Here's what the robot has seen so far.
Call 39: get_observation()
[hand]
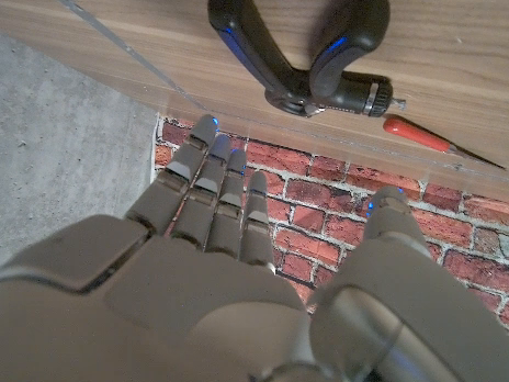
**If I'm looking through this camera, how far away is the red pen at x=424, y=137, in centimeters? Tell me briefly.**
Close to 25.6 cm.

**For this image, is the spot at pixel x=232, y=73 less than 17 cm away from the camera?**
No

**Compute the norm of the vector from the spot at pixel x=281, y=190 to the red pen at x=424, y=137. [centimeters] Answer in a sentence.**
My estimate is 47.7 cm.

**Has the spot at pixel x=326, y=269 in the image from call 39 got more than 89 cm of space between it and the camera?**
No

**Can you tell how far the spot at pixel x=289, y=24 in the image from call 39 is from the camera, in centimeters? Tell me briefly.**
Somewhere near 14.5 cm.

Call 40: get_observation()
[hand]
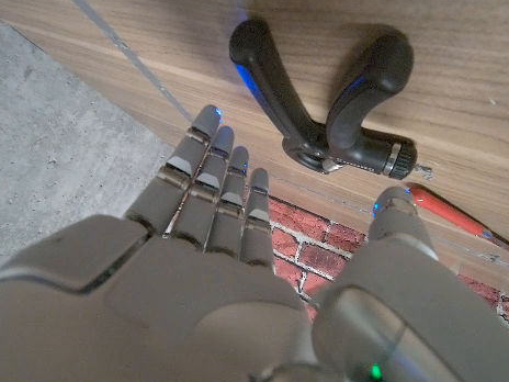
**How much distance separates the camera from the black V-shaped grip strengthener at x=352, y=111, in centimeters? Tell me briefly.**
Around 12.2 cm.

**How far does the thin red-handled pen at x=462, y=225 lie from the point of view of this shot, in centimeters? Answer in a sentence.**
I'd say 24.0 cm.

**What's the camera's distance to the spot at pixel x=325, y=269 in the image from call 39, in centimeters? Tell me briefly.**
Close to 68.6 cm.

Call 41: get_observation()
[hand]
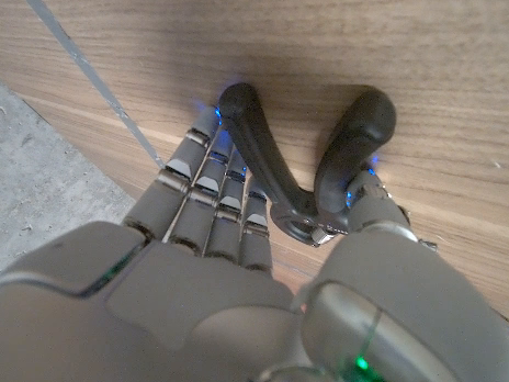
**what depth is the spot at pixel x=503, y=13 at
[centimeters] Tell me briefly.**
Approximately 7.4 cm.

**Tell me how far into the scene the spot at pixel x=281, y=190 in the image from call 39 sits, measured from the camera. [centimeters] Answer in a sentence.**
It's roughly 72.1 cm from the lens.

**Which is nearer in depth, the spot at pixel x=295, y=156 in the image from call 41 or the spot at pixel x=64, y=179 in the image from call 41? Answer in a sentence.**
That would be the spot at pixel x=295, y=156 in the image from call 41.

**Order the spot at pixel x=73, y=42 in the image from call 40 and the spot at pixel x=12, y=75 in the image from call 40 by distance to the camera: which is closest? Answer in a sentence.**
The spot at pixel x=73, y=42 in the image from call 40 sits closer.

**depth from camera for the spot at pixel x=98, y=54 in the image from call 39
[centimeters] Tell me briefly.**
Approximately 29.4 cm.

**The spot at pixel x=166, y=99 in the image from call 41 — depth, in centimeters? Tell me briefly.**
17.3 cm.

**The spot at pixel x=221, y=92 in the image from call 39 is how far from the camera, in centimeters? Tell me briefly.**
About 31.5 cm.

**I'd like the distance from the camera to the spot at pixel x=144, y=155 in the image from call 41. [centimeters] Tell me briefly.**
Roughly 28.0 cm from the viewpoint.

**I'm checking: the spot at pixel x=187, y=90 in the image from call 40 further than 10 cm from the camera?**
Yes

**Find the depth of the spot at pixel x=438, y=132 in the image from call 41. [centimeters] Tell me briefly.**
Roughly 10.9 cm.

